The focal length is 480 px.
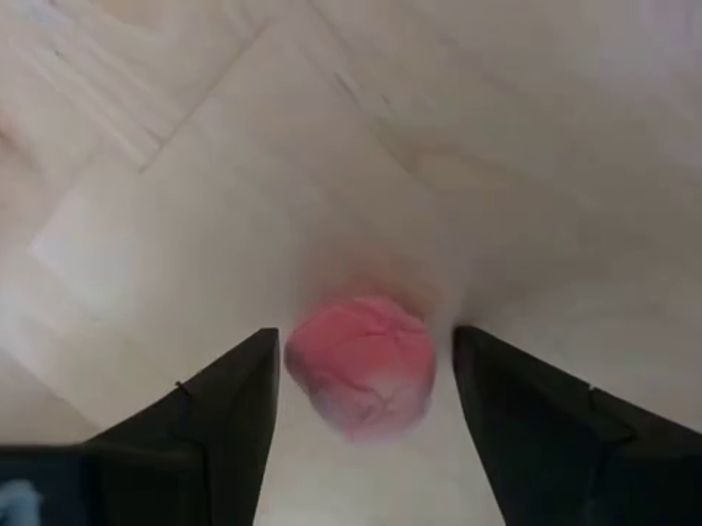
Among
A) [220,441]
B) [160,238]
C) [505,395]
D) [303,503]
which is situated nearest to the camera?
[220,441]

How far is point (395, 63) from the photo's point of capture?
0.084 m

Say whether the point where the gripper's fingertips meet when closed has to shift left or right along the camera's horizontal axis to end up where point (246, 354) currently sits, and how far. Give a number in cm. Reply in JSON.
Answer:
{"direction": "left", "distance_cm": 2.3}

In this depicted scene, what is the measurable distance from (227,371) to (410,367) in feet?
0.124

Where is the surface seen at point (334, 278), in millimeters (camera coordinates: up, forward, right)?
(-4, 109, -4)

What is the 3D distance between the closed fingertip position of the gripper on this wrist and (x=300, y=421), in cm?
4.2

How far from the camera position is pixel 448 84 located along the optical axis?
0.084 m

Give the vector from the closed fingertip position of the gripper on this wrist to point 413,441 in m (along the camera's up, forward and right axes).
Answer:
(-0.030, 0.022, 0.013)

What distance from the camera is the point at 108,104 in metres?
0.098

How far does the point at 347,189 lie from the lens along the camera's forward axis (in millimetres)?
97

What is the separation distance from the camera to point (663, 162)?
0.084m

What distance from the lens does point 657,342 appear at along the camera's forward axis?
0.332ft

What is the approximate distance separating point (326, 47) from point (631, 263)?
0.230 ft

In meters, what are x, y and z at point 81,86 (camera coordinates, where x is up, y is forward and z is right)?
(0.038, 0.097, -0.058)

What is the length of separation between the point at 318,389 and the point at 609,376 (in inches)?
2.54

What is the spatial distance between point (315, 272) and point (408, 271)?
2.1cm

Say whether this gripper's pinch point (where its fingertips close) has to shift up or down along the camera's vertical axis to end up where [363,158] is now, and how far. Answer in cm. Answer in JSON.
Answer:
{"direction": "up", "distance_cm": 4.0}

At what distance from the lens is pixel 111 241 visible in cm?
11.7

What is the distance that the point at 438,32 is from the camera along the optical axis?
80 mm

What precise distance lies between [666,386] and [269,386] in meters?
0.085

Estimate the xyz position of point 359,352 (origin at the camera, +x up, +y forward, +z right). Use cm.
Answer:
(-1.8, 9.8, 0.1)

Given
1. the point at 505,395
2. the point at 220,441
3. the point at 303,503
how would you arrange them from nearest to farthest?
the point at 220,441
the point at 505,395
the point at 303,503

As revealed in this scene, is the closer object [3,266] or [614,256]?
[614,256]

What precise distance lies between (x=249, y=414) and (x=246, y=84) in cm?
6.1

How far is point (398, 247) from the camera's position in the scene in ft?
0.335

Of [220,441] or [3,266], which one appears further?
[3,266]

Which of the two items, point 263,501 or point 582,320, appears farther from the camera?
point 263,501
